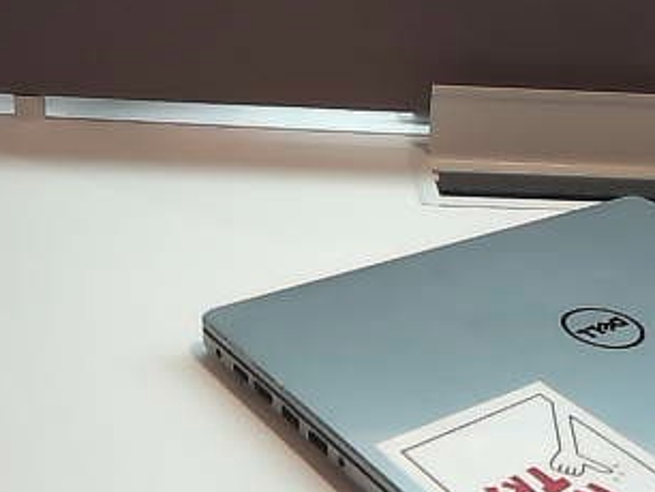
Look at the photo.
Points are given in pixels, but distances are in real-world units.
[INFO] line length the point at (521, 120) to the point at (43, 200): 35.8 centimeters.
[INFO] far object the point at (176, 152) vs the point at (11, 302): The point at (176, 152).
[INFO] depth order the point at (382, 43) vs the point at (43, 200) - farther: The point at (382, 43).
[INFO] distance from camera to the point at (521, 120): 75.1 centimeters.
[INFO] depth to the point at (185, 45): 76.3 centimeters.
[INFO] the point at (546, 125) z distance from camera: 75.2 centimeters.
